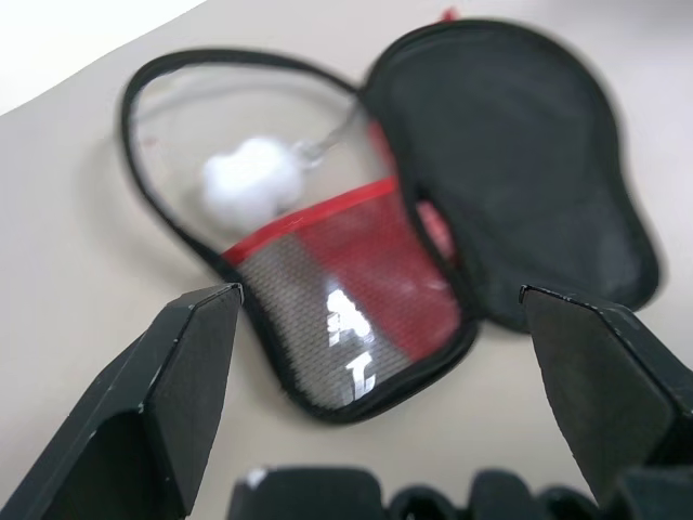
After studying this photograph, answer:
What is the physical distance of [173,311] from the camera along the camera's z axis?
0.244 feet

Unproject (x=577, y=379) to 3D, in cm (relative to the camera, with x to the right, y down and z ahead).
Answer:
(4.3, 2.2, 7.9)

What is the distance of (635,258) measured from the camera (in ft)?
0.788

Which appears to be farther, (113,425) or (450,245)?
(450,245)

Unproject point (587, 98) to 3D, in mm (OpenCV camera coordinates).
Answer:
(167, -114, 293)

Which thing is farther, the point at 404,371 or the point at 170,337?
the point at 404,371

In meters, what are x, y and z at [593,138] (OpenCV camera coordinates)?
(0.162, -0.081, 0.276)

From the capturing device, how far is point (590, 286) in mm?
232

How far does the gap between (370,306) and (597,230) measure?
0.469ft

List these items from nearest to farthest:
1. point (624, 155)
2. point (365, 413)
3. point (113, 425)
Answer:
point (113, 425), point (365, 413), point (624, 155)

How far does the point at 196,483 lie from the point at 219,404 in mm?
16

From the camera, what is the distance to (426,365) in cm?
20.8

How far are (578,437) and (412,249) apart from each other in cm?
16.5

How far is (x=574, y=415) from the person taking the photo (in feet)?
0.264

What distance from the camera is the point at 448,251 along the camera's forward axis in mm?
241

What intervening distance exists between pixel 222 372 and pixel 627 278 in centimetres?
23.4

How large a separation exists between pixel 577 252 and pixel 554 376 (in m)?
0.180

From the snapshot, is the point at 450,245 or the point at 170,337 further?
the point at 450,245

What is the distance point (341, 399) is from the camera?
0.659 ft

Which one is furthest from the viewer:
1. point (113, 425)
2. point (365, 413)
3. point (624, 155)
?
point (624, 155)

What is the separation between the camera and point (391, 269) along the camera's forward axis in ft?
0.764

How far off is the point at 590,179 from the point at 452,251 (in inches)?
4.14

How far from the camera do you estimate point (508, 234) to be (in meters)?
0.246
